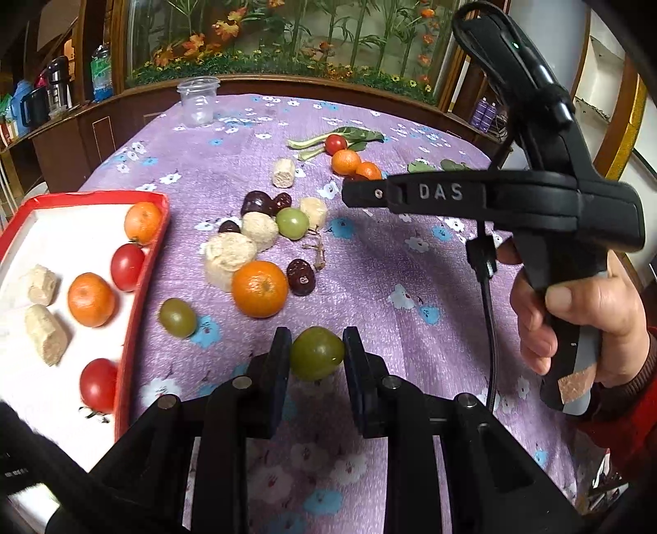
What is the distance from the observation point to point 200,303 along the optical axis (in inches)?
6.27

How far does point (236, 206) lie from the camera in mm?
229

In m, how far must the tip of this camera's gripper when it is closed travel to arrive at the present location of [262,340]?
0.038

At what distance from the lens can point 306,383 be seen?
0.449ft

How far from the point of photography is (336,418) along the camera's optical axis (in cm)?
12.6

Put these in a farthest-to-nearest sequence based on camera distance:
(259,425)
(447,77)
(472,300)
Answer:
(447,77)
(472,300)
(259,425)

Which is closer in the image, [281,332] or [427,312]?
[281,332]

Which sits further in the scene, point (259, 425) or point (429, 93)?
point (429, 93)

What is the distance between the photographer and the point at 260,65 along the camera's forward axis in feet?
2.984

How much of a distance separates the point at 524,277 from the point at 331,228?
165 mm

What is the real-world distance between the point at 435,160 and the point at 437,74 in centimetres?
120.3

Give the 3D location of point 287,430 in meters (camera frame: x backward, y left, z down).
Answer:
(-0.117, 0.016, 0.087)

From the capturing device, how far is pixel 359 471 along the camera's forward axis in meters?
0.106

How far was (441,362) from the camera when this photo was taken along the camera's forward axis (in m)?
0.156

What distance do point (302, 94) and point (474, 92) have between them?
1.102 meters

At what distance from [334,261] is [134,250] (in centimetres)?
15.1

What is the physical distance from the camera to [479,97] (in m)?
1.047

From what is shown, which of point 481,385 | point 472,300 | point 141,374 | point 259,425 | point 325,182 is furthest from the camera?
point 325,182

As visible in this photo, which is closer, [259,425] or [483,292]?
[259,425]

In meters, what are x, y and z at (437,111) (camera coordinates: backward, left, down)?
(-1.127, -0.699, -0.904)

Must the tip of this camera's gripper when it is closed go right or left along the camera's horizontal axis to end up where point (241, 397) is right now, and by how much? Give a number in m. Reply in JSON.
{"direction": "left", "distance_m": 0.023}

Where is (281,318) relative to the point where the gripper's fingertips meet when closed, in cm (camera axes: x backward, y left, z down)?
(-3.0, 2.2, -0.3)

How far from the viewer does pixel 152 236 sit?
0.168m

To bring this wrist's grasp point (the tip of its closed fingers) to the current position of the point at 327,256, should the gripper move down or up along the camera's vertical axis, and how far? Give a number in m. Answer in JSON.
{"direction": "up", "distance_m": 0.045}

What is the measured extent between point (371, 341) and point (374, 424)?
0.099m

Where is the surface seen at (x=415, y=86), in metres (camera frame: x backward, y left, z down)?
(-1.079, -0.562, -1.037)

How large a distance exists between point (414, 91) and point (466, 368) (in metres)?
1.497
